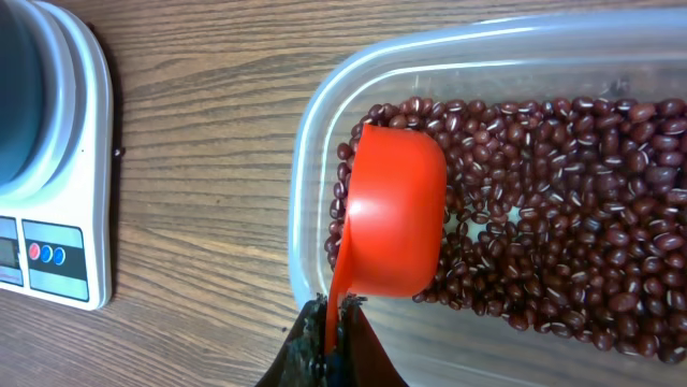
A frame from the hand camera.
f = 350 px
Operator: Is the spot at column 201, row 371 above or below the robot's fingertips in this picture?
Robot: Below
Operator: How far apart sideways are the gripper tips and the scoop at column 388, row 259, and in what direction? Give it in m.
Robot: Right by 0.015 metres
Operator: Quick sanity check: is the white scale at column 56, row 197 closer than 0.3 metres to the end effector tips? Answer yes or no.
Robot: Yes
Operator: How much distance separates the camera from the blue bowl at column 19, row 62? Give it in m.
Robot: Roughly 0.202 metres
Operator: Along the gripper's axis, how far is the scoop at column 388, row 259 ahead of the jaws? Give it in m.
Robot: Roughly 0.019 metres
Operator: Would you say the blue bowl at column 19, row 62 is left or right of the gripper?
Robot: Left
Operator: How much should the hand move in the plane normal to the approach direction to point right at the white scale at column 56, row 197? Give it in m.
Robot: Left by 0.203 metres; down by 0.034 metres
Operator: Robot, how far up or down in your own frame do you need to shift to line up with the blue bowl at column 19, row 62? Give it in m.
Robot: Up by 0.056 metres
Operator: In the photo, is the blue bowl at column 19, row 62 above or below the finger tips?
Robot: Above
